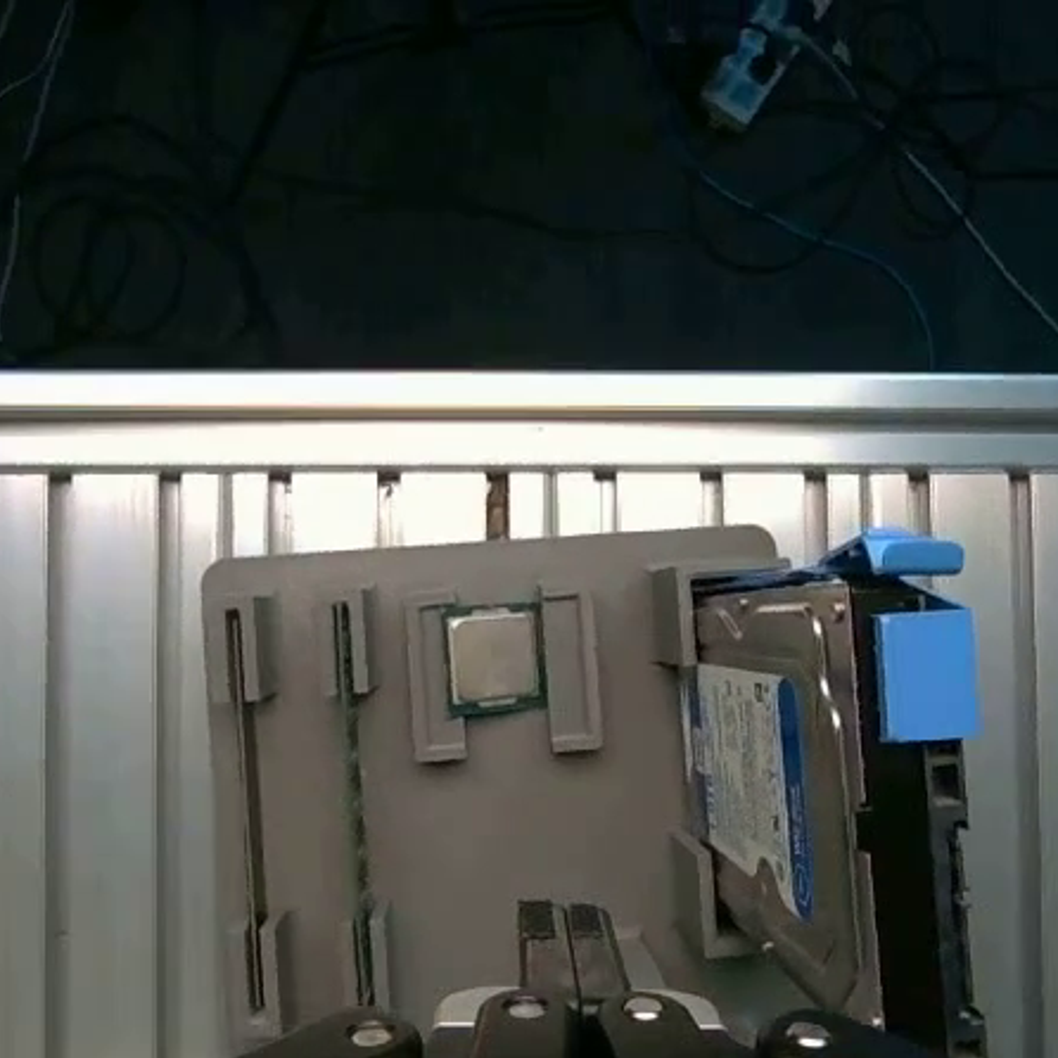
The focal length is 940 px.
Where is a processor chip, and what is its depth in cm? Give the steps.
Location: (496, 674)
Edge pixels: (492, 608), (498, 712)
Size in the image = √((498 - 492)² + (712 - 608)²) = 104 px
Real size ≈ 3.6 cm
Distance from the camera = focal length × real size / size in the image = 940 × 3.6 / 104 = 32.5 cm
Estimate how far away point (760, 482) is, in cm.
35.0
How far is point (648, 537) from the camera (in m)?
0.34
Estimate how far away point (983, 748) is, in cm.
34.9
